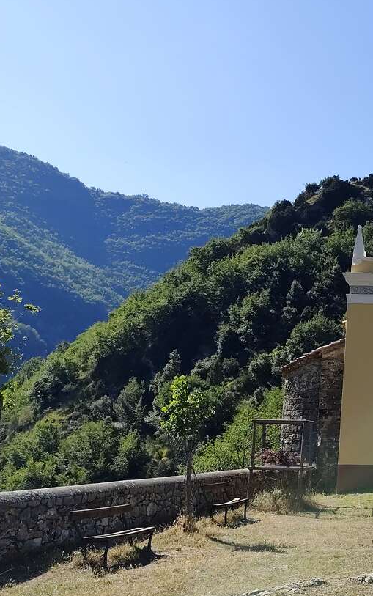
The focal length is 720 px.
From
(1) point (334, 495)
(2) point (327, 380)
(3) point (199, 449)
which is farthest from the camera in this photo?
(3) point (199, 449)

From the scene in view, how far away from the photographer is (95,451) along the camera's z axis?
4203 centimetres

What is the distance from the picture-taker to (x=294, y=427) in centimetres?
1898

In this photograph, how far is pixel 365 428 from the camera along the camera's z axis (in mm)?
15387

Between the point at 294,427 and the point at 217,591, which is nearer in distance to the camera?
the point at 217,591

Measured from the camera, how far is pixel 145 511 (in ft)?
38.1

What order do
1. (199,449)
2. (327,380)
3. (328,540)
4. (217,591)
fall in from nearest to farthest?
(217,591)
(328,540)
(327,380)
(199,449)

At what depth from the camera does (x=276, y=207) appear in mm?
69999

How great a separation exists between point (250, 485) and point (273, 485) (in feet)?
4.37

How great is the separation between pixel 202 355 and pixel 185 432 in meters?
43.1

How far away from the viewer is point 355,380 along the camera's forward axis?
51.1 feet

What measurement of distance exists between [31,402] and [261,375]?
68.4ft

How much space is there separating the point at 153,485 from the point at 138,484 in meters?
0.39

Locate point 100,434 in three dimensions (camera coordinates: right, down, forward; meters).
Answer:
(-5.18, 8.23, 43.54)

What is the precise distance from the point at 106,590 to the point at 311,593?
2246mm

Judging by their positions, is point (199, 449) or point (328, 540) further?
point (199, 449)

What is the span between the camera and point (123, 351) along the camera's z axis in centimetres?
5710

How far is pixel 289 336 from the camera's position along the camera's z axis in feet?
168

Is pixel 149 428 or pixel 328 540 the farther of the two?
pixel 149 428

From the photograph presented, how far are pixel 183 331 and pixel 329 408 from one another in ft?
130

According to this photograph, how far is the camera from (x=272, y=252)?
60.0 metres

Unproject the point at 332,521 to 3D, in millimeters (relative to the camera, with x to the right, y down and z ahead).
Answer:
(2297, 3520, 11315)

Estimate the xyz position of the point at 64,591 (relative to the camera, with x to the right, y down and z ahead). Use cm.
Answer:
(-131, 316, 778)
